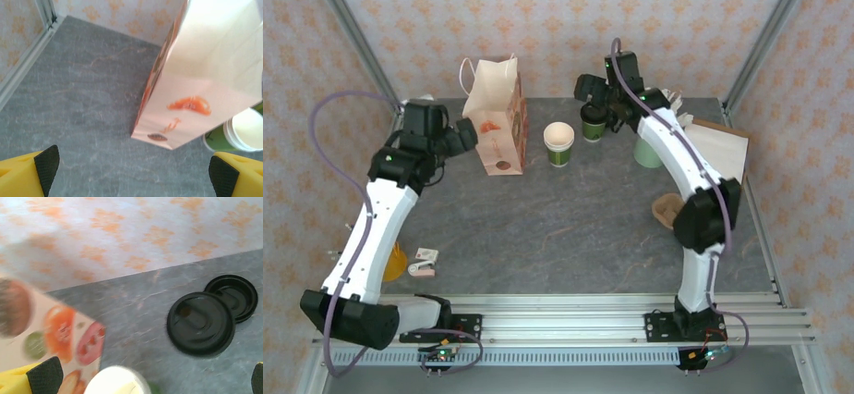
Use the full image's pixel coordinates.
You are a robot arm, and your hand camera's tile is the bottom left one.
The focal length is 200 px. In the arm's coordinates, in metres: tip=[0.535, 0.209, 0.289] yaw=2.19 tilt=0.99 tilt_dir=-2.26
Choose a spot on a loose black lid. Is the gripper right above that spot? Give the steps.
Loose black lid: at (238, 294)
Spot straight below the gripper: (214, 391)
Gap right in the picture: about 0.063 m
Gap up in the picture: about 0.155 m
Picture right, in the arm's axes = (cos(yaw), sin(yaw)) = (cos(2.19), sin(2.19)) = (-0.580, 0.814)
Picture up, in the arm's axes = (-sin(yaw), cos(yaw)) = (-0.814, -0.580)
Move = gap right * picture right + gap up * picture up = 0.063 * (-0.580, 0.814) + 0.155 * (-0.814, -0.580) = (-0.163, -0.039) m
Goal = tip + move = (0.535, 0.209) + (-0.163, -0.039) = (0.372, 0.170) m
Distance to move = sqrt((-0.163)^2 + (-0.039)^2) = 0.168 m
Lined up (within 0.02 m)? 0.168 >= 0.02, so no
